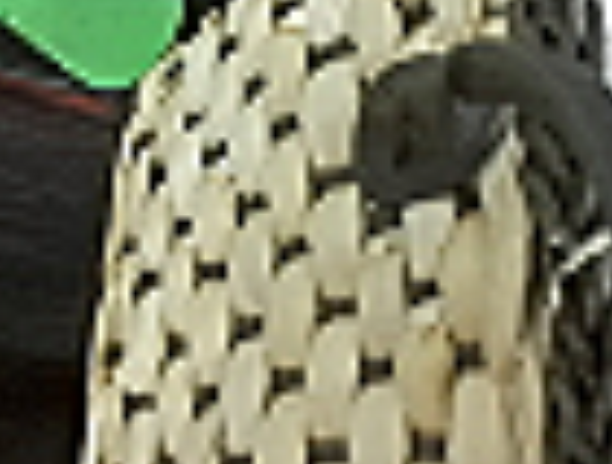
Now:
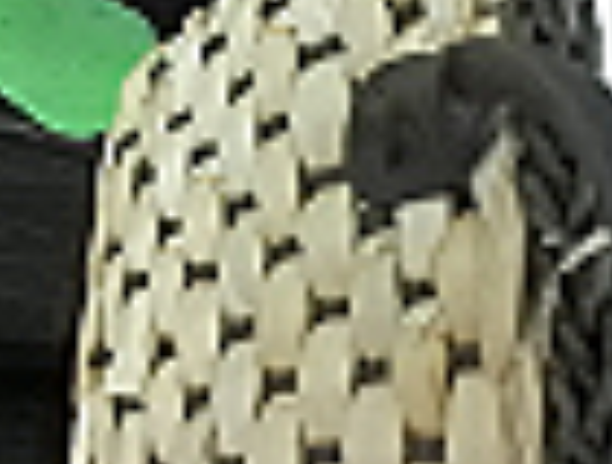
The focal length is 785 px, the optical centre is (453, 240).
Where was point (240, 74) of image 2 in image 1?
[250, 74]
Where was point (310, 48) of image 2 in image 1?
[319, 48]
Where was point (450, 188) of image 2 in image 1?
[457, 188]
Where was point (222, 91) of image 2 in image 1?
[237, 91]
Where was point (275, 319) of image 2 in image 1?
[283, 318]
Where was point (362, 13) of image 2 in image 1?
[372, 13]
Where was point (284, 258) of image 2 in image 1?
[292, 257]
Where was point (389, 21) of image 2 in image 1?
[397, 22]
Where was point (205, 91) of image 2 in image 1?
[220, 91]
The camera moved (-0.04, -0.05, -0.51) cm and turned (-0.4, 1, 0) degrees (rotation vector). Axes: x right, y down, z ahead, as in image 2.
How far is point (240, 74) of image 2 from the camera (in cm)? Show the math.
Same point in image 1: (250, 74)
Lens distortion: small
Without the rotation = (250, 74) rotated by (0.4, -1, 0) degrees = (235, 67)
Shift in y = 67 - 74 = -7 px, too small to triangulate
Depth by eye: about 18.7 cm
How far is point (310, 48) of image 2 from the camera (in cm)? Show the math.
Same point in image 1: (319, 48)
Lens distortion: small
Without the rotation = (319, 48) rotated by (0.4, -1, 0) degrees = (305, 42)
Shift in y = 42 - 48 = -6 px, too small to triangulate
Depth by eye: about 17.1 cm
